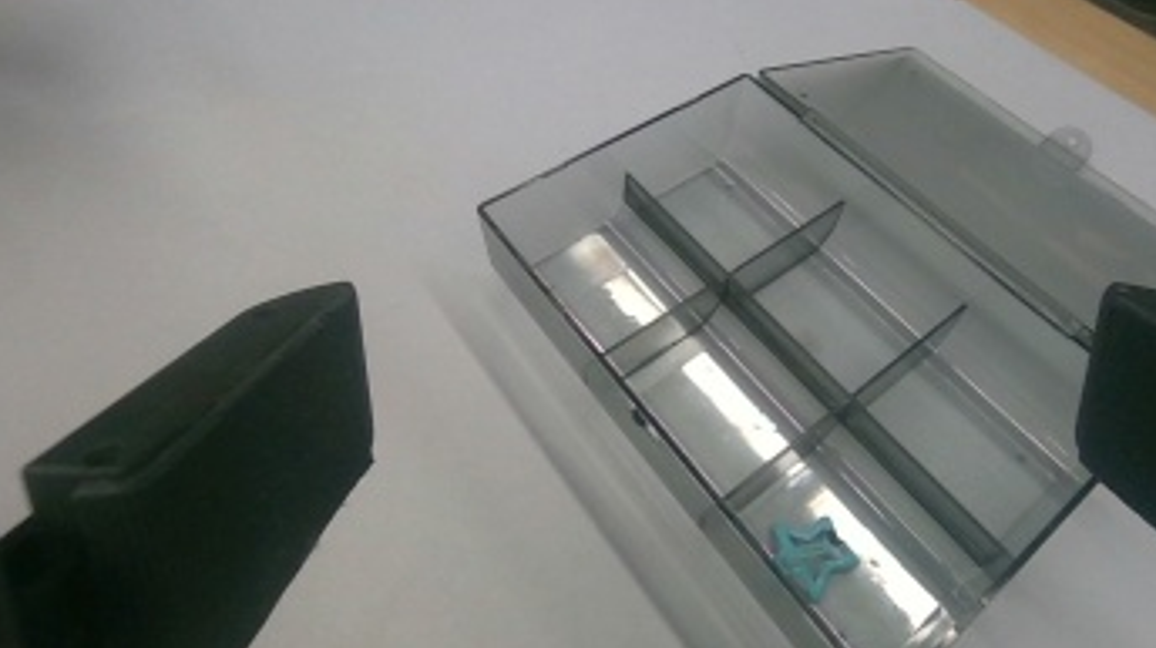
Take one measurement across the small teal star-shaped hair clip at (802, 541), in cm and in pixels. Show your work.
Actual span ≈ 1.9 cm
Endpoints: (785, 524), (832, 571)
Span in the image = sqrt((832 - 785)^2 + (571 - 524)^2) = 66 px
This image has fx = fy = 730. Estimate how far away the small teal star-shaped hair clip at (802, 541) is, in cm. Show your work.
Distance = focal length * actual span / span in the image = 730 * 1.9 / 66 = 21.0 cm
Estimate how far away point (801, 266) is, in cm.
28.7
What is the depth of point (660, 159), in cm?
28.8
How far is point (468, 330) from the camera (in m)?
0.265
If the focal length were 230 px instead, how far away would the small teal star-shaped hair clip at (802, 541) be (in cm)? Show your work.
Distance = focal length * actual span / span in the image = 230 * 1.9 / 66 = 6.6 cm
